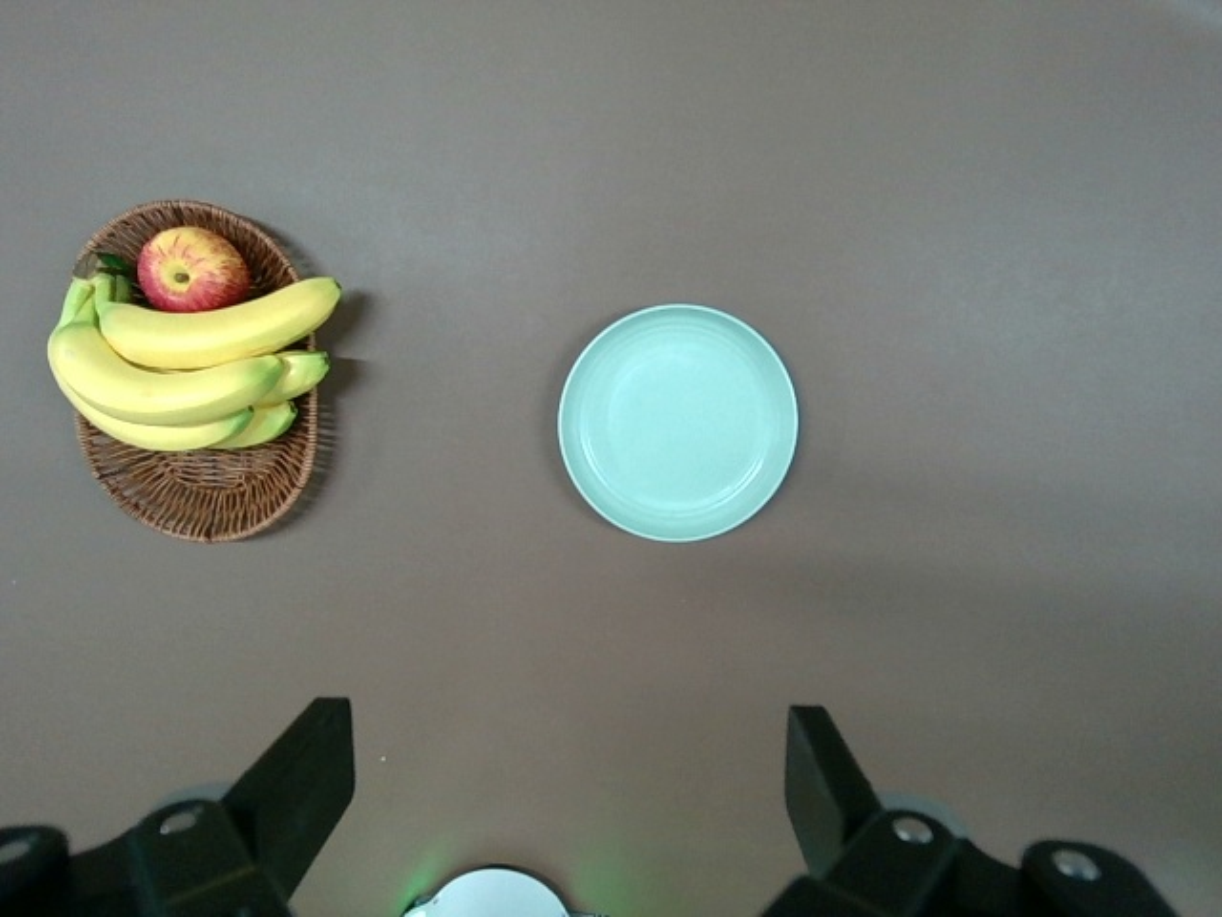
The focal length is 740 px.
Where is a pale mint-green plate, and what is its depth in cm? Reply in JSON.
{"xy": [678, 423], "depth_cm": 63.7}
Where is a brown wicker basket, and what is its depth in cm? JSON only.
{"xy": [201, 503], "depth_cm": 64.5}
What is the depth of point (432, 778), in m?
0.704
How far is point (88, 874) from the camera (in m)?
0.101
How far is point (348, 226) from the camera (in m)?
0.618
